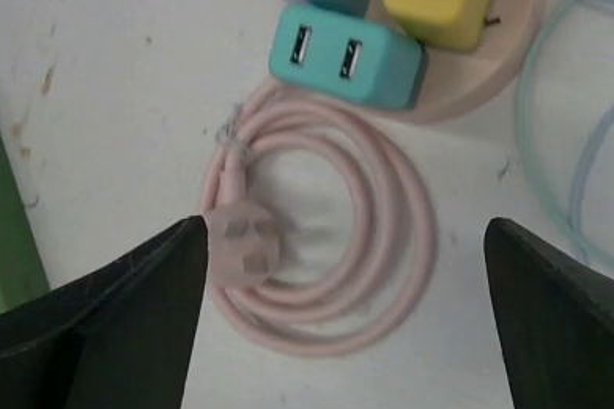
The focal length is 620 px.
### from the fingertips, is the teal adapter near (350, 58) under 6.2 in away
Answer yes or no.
Yes

